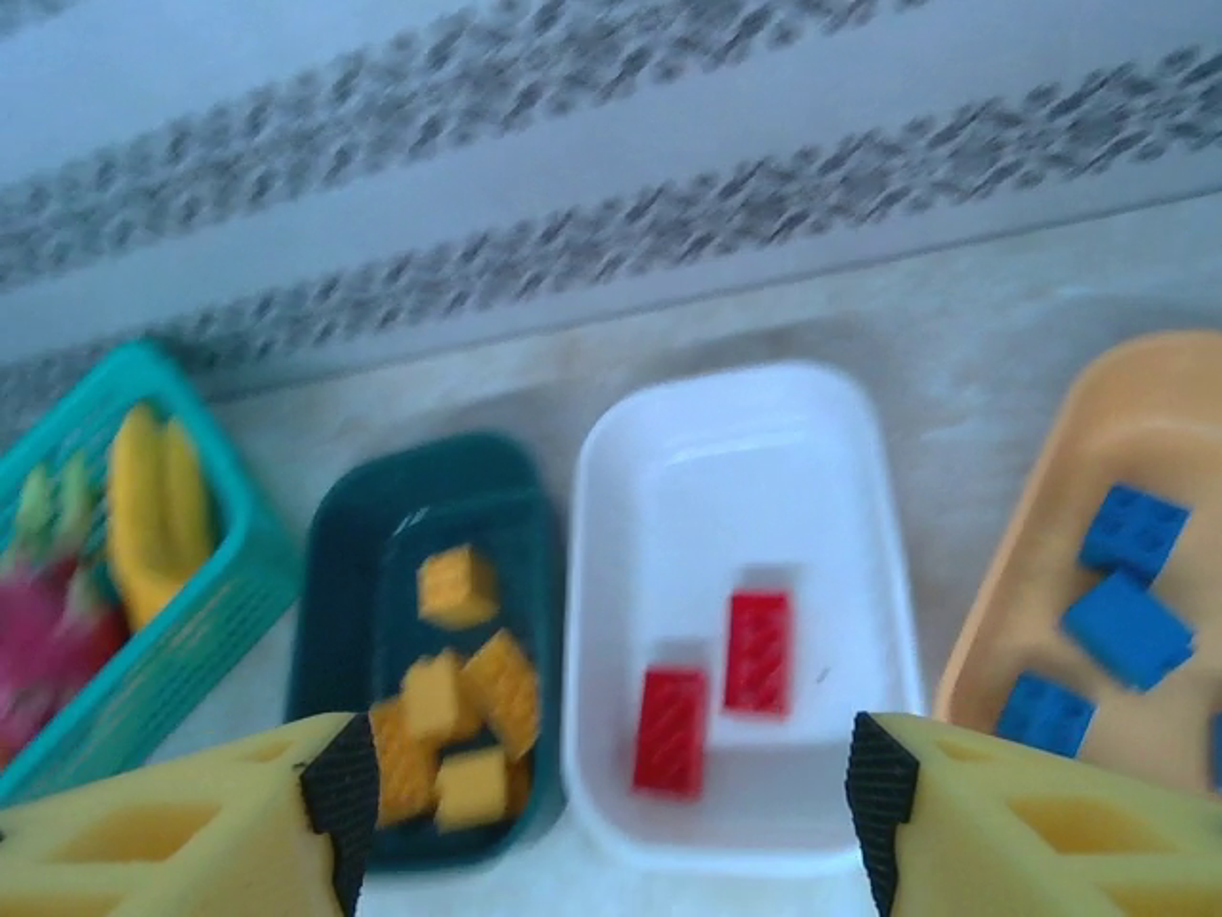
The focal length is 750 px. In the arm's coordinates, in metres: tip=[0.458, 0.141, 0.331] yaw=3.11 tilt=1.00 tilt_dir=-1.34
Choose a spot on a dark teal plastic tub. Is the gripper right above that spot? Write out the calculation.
Dark teal plastic tub: at (335, 574)
Going straight down, the gripper lands at: (859, 841)
Gap right in the image ~ -0.296 m
Gap up in the image ~ 0.158 m
Image right, in the arm's axes = (cos(yaw), sin(yaw)) = (cos(3.11), sin(3.11)) = (-1.000, 0.032)
Image up, in the arm's axes = (-sin(yaw), cos(yaw)) = (-0.032, -1.000)
Move = gap right * image right + gap up * image up = -0.296 * (-1.000, 0.032) + 0.158 * (-0.032, -1.000) = (0.291, -0.167) m
New position = tip + move = (0.458, 0.141) + (0.291, -0.167) = (0.749, -0.026) m
Distance to move = sqrt(0.291**2 + (-0.167)**2) = 0.336 m
Lined up (within 0.02 m)? 0.336 >= 0.02, so no
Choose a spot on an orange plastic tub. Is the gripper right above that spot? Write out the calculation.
Orange plastic tub: at (1011, 574)
Going straight down, the gripper lands at: (859, 841)
Gap right in the image ~ 0.088 m
Gap up in the image ~ 0.108 m
Image right, in the arm's axes = (cos(yaw), sin(yaw)) = (cos(3.11), sin(3.11)) = (-1.000, 0.032)
Image up, in the arm's axes = (-sin(yaw), cos(yaw)) = (-0.032, -1.000)
Move = gap right * image right + gap up * image up = 0.088 * (-1.000, 0.032) + 0.108 * (-0.032, -1.000) = (-0.091, -0.105) m
New position = tip + move = (0.458, 0.141) + (-0.091, -0.105) = (0.367, 0.036) m
Distance to move = sqrt((-0.091)**2 + (-0.105)**2) = 0.139 m
Lined up (within 0.02 m)? 0.139 >= 0.02, so no
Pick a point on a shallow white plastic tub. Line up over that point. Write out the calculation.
Shallow white plastic tub: at (718, 478)
Going straight down, the gripper lands at: (859, 841)
Gap right in the image ~ -0.052 m
Gap up in the image ~ 0.200 m
Image right, in the arm's axes = (cos(yaw), sin(yaw)) = (cos(3.11), sin(3.11)) = (-1.000, 0.032)
Image up, in the arm's axes = (-sin(yaw), cos(yaw)) = (-0.032, -1.000)
Move = gap right * image right + gap up * image up = -0.052 * (-1.000, 0.032) + 0.200 * (-0.032, -1.000) = (0.046, -0.202) m
New position = tip + move = (0.458, 0.141) + (0.046, -0.202) = (0.504, -0.061) m
Distance to move = sqrt(0.046**2 + (-0.202)**2) = 0.207 m
Lined up before the move (within 0.02 m)? 0.207 >= 0.02, so no
